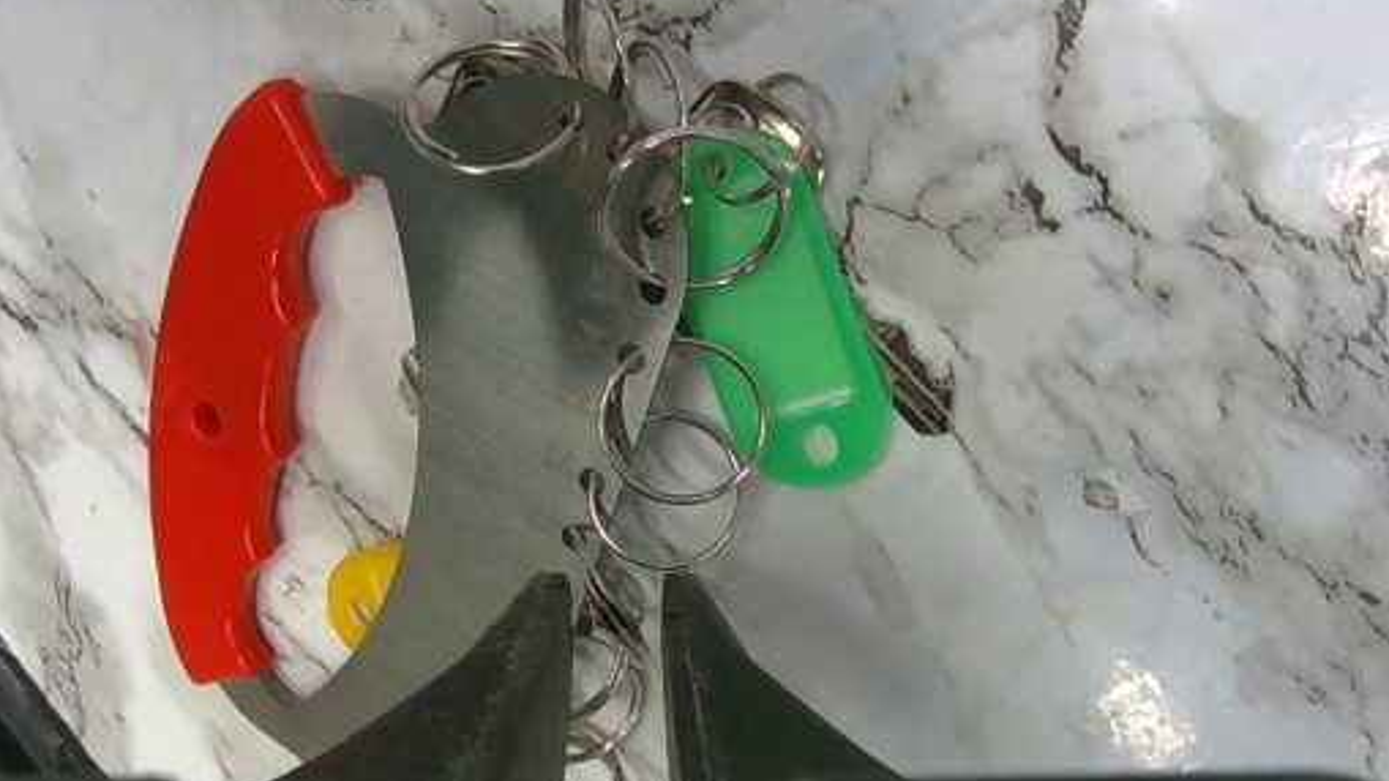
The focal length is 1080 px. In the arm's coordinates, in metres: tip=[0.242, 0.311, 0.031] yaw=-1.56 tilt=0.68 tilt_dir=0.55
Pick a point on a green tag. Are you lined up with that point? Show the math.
Green tag: pixel (787, 315)
Where the gripper would land if lowered straight down: (651, 561)
Gap right in the image ≈ 0.020 m
Gap up in the image ≈ 0.039 m
Image right, in the arm's axes = (cos(yaw), sin(yaw)) = (cos(-1.56), sin(-1.56)) = (0.011, -1.000)
Image up, in the arm's axes = (-sin(yaw), cos(yaw)) = (1.000, 0.011)
Move = gap right · image right + gap up · image up = 0.020 · (0.011, -1.000) + 0.039 · (1.000, 0.011) = (0.039, -0.020) m
Target = tip + move = (0.242, 0.311) + (0.039, -0.020) = (0.281, 0.291) m
Distance to move = √(0.039² + (-0.020)²) = 0.044 m
Lined up (within 0.02 m)? 0.044 ≥ 0.02, so no
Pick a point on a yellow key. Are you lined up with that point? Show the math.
Yellow key: pixel (361, 580)
Where the gripper would land if lowered straight down: (651, 561)
Gap right in the image ≈ -0.055 m
Gap up in the image ≈ -0.012 m
Image right, in the arm's axes = (cos(yaw), sin(yaw)) = (cos(-1.56), sin(-1.56)) = (0.011, -1.000)
Image up, in the arm's axes = (-sin(yaw), cos(yaw)) = (1.000, 0.011)
Move = gap right · image right + gap up · image up = -0.055 · (0.011, -1.000) + (-0.012) · (1.000, 0.011) = (-0.013, 0.055) m
Target = tip + move = (0.242, 0.311) + (-0.013, 0.055) = (0.229, 0.366) m
Distance to move = √((-0.013)² + 0.055²) = 0.057 m
Lined up (within 0.02 m)? 0.057 ≥ 0.02, so no
